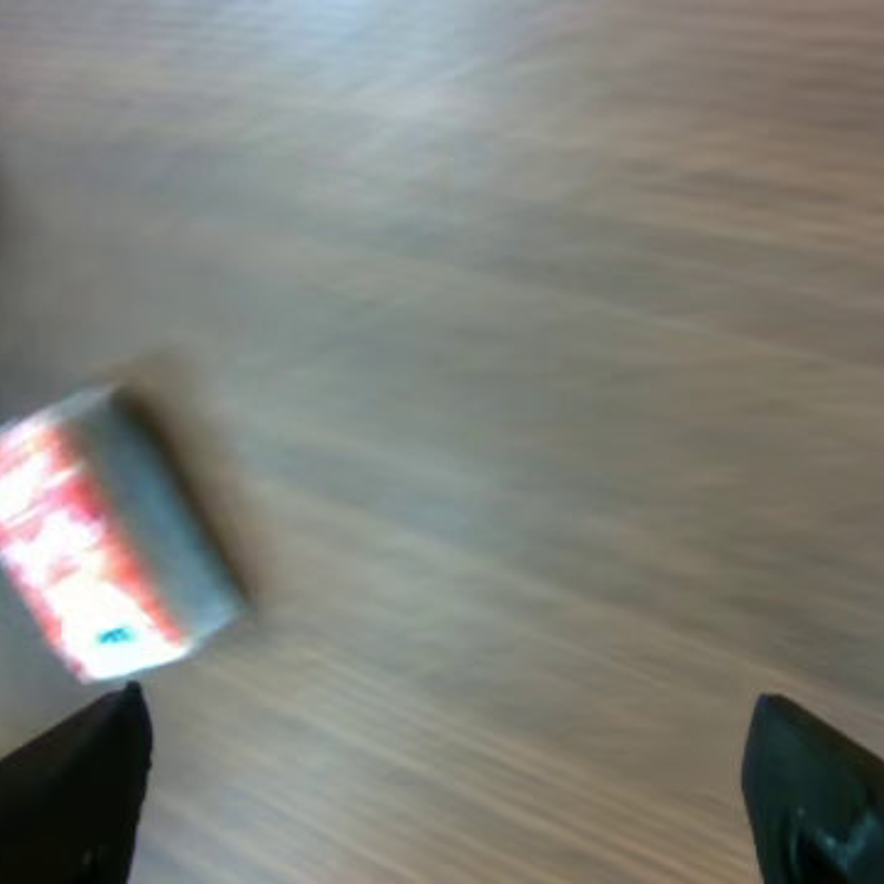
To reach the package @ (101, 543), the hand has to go left.
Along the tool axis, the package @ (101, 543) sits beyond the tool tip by 10.1 centimetres.
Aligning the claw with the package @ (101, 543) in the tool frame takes 8.8 centimetres left and 3.7 centimetres down.
